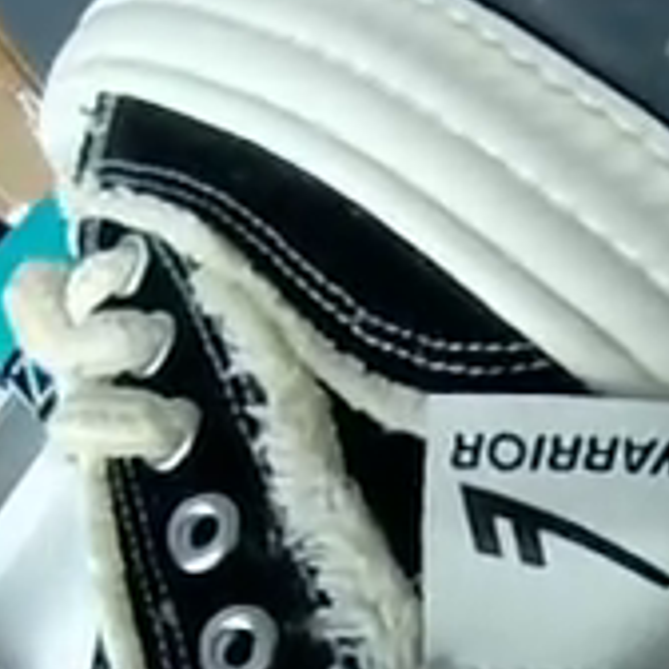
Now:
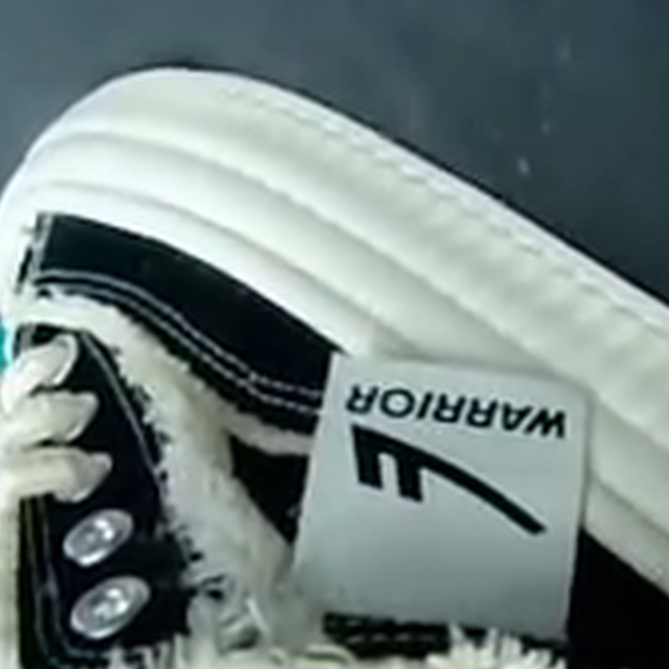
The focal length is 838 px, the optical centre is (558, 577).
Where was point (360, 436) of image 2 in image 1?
moved
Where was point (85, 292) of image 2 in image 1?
[155, 190]
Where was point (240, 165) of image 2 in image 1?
[322, 33]
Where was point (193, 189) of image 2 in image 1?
[265, 60]
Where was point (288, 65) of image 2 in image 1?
out of view
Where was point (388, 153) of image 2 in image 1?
[498, 22]
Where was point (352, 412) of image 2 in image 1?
moved
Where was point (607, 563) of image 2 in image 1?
out of view
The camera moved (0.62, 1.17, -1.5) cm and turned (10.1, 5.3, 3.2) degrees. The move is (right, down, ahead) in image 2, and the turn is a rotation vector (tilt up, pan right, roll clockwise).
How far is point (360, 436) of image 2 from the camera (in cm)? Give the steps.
In image 1: it moved, so can't triangulate
Depth: about 11.0 cm
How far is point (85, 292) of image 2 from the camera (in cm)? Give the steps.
In image 1: (155, 190)
Lens distortion: too large to triangulate
Depth: about 12.9 cm
